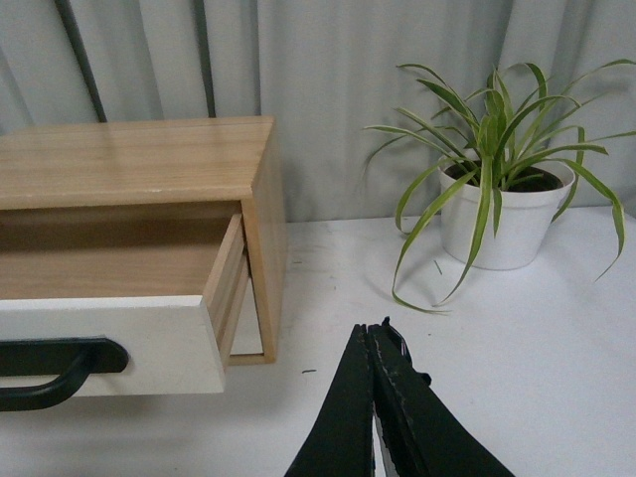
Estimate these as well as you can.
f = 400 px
Straight-line distance, the spot at <534, 21> to the drawer at <109, 343>: 24.6 inches.
Straight-line distance, the spot at <610, 454> to the spot at <549, 443>: 1.9 inches.
Straight-line distance, the spot at <259, 157> to the spot at <468, 191>: 11.2 inches.
Straight-line distance, the spot at <397, 257> to the spot at <254, 161>: 12.3 inches.
Seen from the camera, the spot at <610, 454> lies further off than the drawer at <109, 343> by about 4.3 inches.
From the lens, the spot at <468, 191> is about 20.3 inches away.
